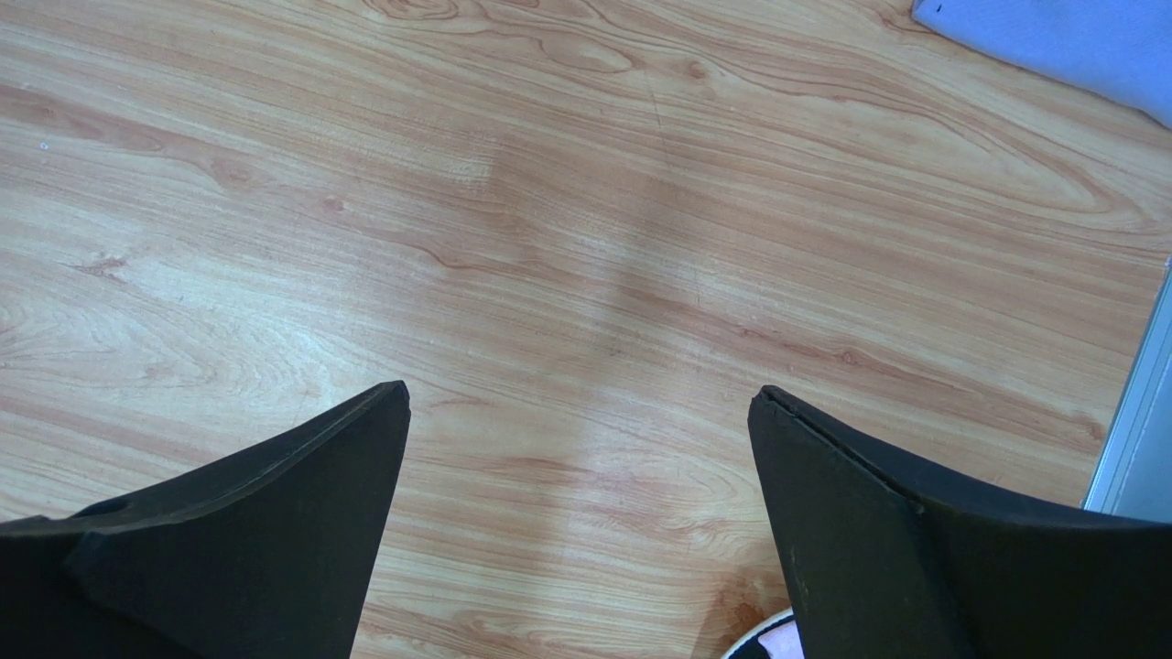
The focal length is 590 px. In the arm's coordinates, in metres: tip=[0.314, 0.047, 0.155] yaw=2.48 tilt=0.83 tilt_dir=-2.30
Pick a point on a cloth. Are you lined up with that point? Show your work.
Cloth: pixel (1092, 42)
Where the gripper would land if it went straight down: (560, 346)
Gap right in the image ≈ 0.245 m
Gap up in the image ≈ 0.138 m
Image right, in the arm's axes = (cos(yaw), sin(yaw)) = (cos(2.48), sin(2.48)) = (-0.789, 0.614)
Image up, in the arm's axes = (-sin(yaw), cos(yaw)) = (-0.614, -0.789)
Move = gap right × image right + gap up × image up = 0.245 × (-0.789, 0.614) + 0.138 × (-0.614, -0.789) = (-0.278, 0.042) m
Goal = tip + move = (0.314, 0.047) + (-0.278, 0.042) = (0.036, 0.089) m
Length of the move = √((-0.278)² + 0.042²) = 0.281 m
Lined up (within 0.02 m)? 0.281 ≥ 0.02, so no
